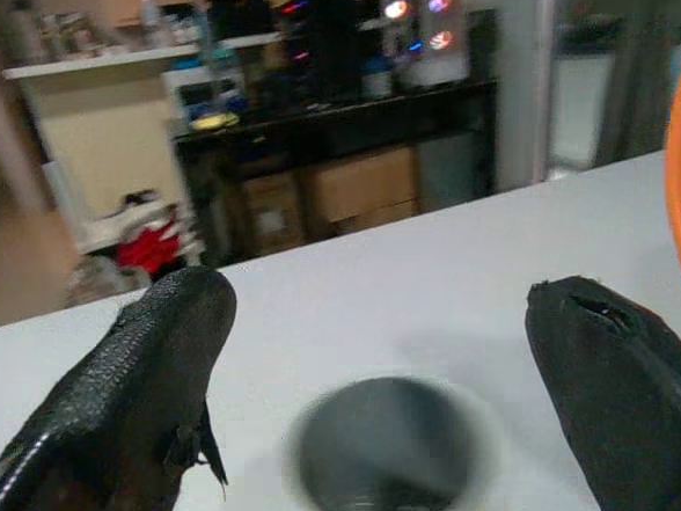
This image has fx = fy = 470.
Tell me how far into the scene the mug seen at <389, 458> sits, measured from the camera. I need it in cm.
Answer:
Close to 21.1 cm.
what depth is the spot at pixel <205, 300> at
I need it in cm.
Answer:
The camera is 8.5 cm from the spot at pixel <205, 300>.
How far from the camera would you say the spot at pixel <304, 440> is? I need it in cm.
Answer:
Roughly 20.3 cm from the viewpoint.
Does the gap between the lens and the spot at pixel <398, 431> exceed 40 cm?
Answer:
No
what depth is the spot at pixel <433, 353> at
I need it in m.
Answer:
Estimated at 0.353 m.
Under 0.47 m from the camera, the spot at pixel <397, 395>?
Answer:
Yes
